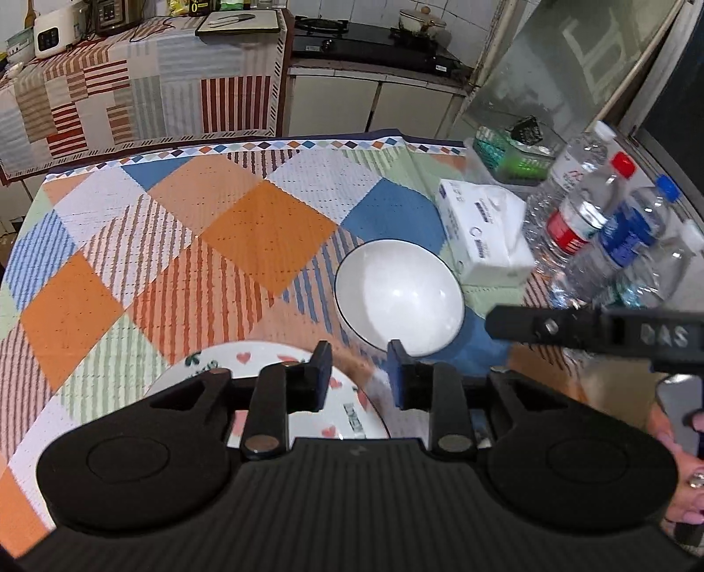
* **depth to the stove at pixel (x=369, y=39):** 107.1 cm
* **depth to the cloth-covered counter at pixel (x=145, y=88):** 84.3 cm
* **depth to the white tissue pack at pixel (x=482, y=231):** 35.9 cm
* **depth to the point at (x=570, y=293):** 35.1 cm
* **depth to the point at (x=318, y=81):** 105.2 cm
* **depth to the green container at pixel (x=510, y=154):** 39.6 cm
